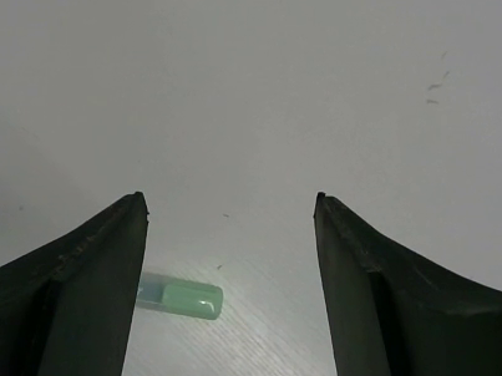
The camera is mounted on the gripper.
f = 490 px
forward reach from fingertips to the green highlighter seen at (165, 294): 0.06 meters.
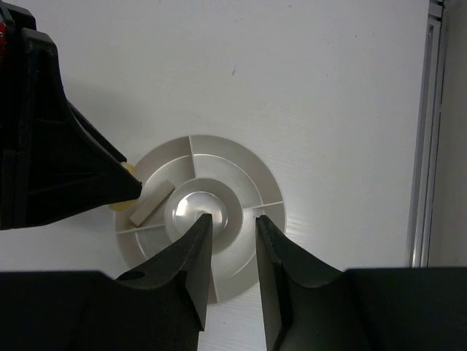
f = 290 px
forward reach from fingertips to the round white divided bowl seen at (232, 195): 0.06 meters.
